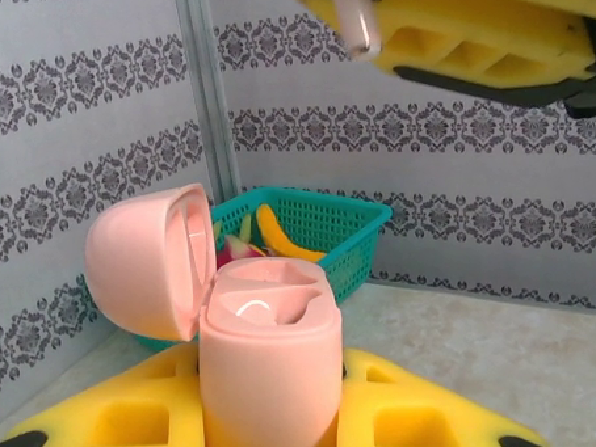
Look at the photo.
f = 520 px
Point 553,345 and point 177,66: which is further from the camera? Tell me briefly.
Point 177,66 sits farther back.
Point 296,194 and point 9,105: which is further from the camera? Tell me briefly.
Point 296,194 sits farther back.
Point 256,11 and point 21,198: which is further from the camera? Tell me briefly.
Point 256,11 sits farther back.
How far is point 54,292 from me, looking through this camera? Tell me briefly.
Roughly 61.9 centimeters from the viewpoint.
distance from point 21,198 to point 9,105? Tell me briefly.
10.5 centimeters or so.
